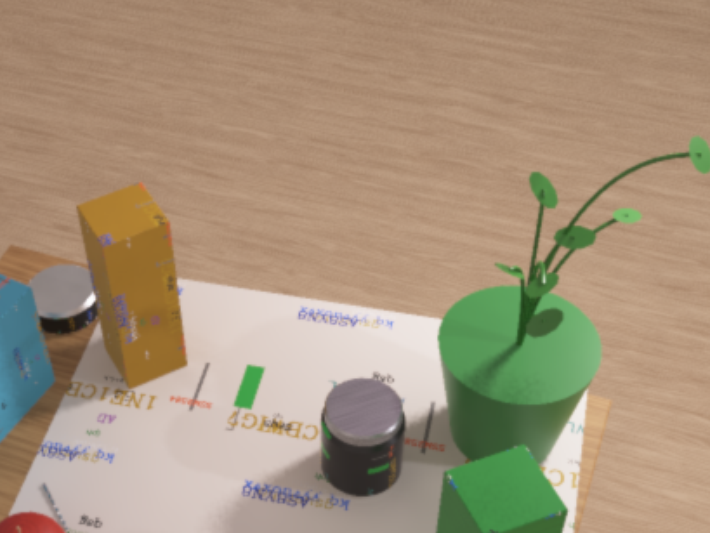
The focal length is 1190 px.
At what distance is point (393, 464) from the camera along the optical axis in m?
1.144

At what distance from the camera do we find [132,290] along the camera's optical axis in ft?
3.815

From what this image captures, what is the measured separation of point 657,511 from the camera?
2.022 m

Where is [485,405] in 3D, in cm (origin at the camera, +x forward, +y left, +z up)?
(110.3, -11.7, -12.7)

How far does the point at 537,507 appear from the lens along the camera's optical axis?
93.1cm

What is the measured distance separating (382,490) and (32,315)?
1.285 ft

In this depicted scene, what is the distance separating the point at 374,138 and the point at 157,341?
1.542 m

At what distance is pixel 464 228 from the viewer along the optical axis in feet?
8.204

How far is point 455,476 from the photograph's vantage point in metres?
0.949

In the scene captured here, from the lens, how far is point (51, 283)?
131.8 centimetres

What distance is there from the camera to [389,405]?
1127 millimetres

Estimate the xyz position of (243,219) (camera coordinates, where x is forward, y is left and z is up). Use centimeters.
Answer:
(251.1, 23.4, 9.9)

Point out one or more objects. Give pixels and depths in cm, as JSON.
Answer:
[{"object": "jar", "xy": [361, 436], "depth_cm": 110.1}]
